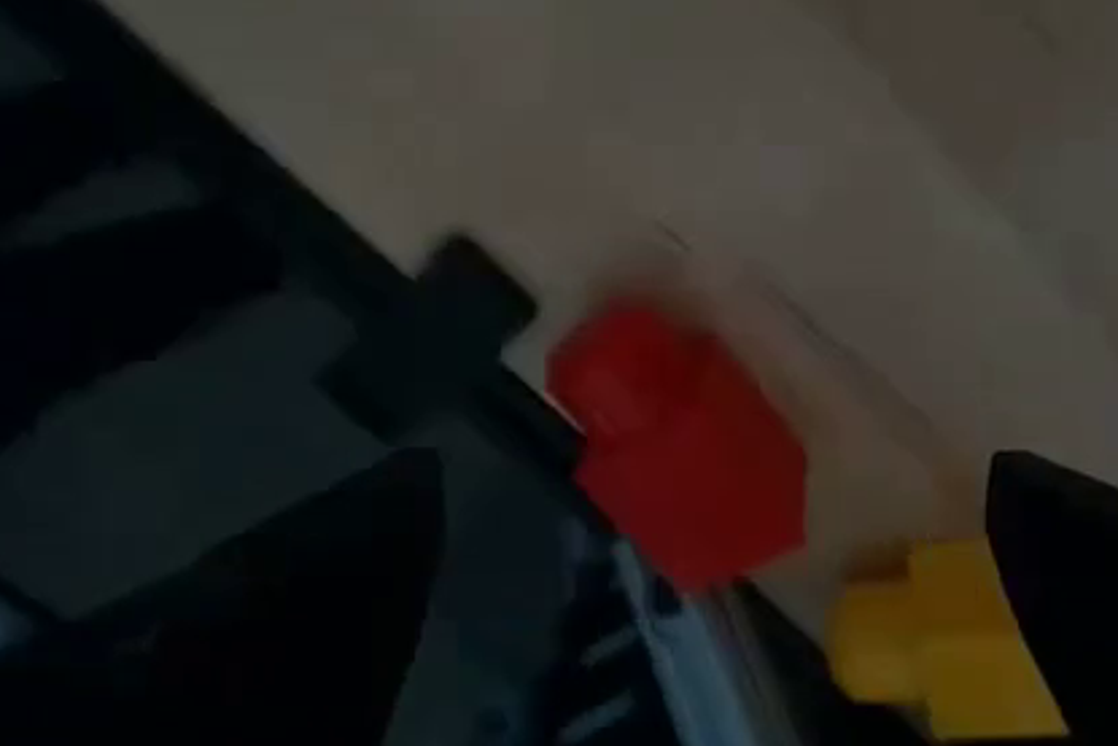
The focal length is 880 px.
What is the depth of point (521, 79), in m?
0.171
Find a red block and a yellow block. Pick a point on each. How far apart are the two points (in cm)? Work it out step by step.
Red block: at (682, 443), depth ~ 17.0 cm
Yellow block: at (933, 636), depth ~ 18.9 cm
Difference across the image ~ 7.1 cm
Depth difference = 18.9 - 17.0 = 1.9 cm
Straight-line distance = sqrt(difference across the image**2 + depth difference**2) = sqrt(7.1**2 + 1.9**2) = 7.3 cm
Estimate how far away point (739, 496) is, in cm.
17.3
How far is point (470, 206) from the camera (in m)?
0.187
